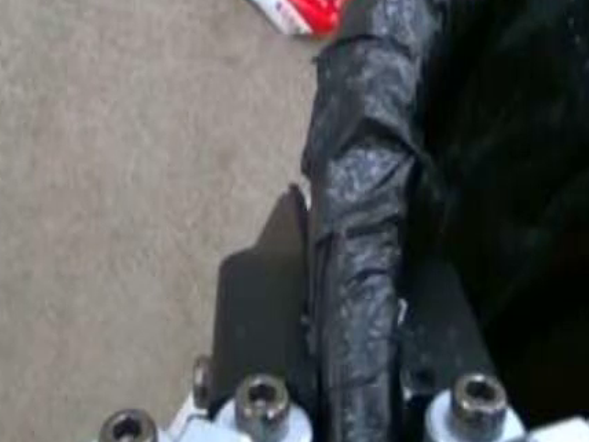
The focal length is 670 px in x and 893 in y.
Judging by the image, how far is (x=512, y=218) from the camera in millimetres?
172

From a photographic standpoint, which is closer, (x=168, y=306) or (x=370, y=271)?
(x=370, y=271)

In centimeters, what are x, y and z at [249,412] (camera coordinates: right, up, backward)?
(-0.6, -1.9, -8.9)

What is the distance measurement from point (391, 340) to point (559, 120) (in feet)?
0.27

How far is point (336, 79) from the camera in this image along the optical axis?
116 mm

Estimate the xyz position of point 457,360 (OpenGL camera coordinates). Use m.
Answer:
(0.023, -0.015, -0.098)

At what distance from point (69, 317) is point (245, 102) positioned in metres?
0.23

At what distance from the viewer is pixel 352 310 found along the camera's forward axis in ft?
0.32

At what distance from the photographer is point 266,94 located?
0.64 m

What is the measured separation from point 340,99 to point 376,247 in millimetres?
21

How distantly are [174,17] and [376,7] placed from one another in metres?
0.55

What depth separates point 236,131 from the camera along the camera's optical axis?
1.999 ft

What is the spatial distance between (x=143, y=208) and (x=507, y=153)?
1.388 feet

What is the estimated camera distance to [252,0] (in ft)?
2.21

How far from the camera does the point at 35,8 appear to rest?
58.8 centimetres

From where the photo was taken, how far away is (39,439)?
45.2 centimetres

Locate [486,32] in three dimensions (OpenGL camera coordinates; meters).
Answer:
(0.039, 0.029, -0.141)

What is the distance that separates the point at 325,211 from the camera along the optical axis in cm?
10.5

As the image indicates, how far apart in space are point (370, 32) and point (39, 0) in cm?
54.9
